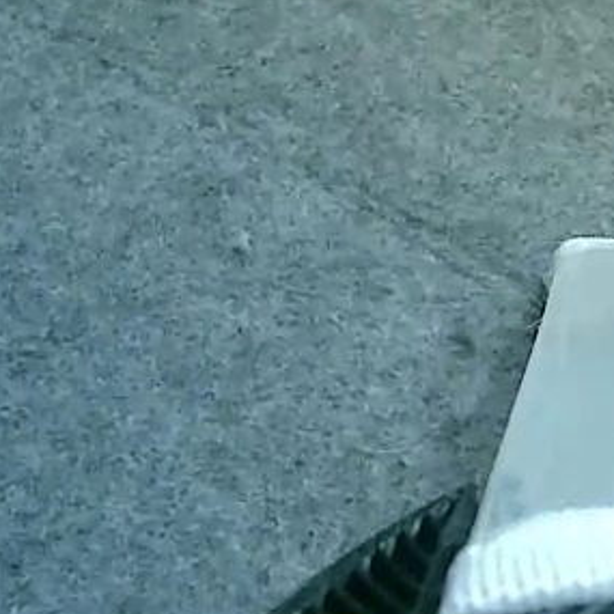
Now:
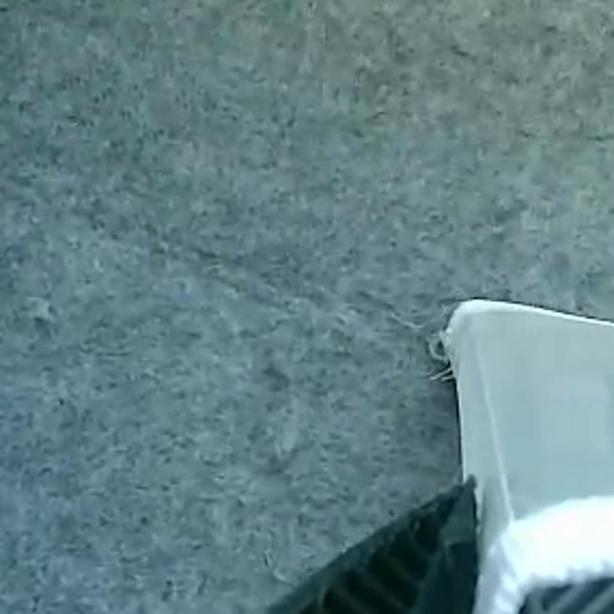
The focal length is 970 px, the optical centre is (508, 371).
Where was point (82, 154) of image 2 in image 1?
[312, 110]
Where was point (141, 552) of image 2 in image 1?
[288, 495]
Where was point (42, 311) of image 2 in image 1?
[241, 241]
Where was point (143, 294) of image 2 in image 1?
[343, 243]
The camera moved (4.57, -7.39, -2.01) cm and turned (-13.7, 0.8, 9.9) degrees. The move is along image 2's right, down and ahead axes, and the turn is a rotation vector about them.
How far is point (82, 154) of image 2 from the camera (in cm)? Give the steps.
Match in image 1: (312, 110)
Lens distortion: small
Corrected for the turn = (312, 110) rotated by (13.7, -0.8, -9.9) degrees = (211, -117)
Shift in y = -117 − 154 = -271 px
Pixels from centre = -117 − 371 = -488 px
Depth = (focal length × move down − pixels from centre × move ahead) ÷ shift = (970 × (-7.39) − (-488) × (-2.01)) ÷ (-271) = (-7168.3 − 980.88) ÷ (-271) = -8149.18 ÷ (-271) = 30.1 cm
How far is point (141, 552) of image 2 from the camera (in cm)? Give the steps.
Match in image 1: (288, 495)
Lens distortion: small
Corrected for the turn = (288, 495) rotated by (13.7, -0.8, -9.9) degrees = (280, 300)
Shift in y = 300 − 552 = -252 px
Pixels from centre = 300 − 371 = -71 px
Depth = (focal length × move down − pixels from centre × move ahead) ÷ shift = (970 × (-7.39) − (-71) × (-2.01)) ÷ (-252) = (-7168.3 − 142.71) ÷ (-252) = -7311.01 ÷ (-252) = 29.0 cm
